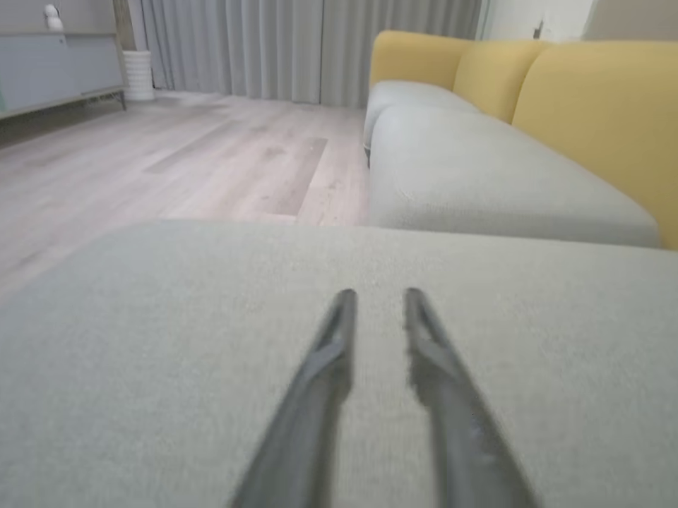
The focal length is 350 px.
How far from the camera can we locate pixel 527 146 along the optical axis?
36.75 inches

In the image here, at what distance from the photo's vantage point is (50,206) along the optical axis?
1272 millimetres

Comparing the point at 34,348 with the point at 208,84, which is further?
the point at 208,84

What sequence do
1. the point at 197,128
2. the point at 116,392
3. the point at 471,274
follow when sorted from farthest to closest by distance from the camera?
the point at 197,128 → the point at 471,274 → the point at 116,392

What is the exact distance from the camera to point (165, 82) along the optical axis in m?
3.599

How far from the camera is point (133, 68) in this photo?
2.776 meters

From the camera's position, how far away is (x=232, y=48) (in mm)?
3394

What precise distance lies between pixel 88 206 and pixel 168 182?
12.20 inches

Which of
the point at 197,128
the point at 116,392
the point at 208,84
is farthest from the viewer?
the point at 208,84

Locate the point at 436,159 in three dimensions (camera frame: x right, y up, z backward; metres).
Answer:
(0.219, 0.211, -0.761)

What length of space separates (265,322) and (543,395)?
7.98 inches

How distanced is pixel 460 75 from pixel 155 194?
6.771 ft

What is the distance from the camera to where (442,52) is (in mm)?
2455

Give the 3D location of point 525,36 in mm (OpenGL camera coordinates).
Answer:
(1173, 1388, -2084)

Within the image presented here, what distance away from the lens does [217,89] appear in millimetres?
3596

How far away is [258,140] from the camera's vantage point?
7.203 ft

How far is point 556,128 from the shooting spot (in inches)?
43.56

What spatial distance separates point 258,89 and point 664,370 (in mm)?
3887

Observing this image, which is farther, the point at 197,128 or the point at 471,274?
the point at 197,128

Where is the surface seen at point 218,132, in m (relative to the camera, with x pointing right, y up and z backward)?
(-0.743, 0.753, -2.268)

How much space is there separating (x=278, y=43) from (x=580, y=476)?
3.856 meters

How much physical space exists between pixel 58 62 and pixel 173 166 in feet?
3.466

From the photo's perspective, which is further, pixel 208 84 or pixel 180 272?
pixel 208 84
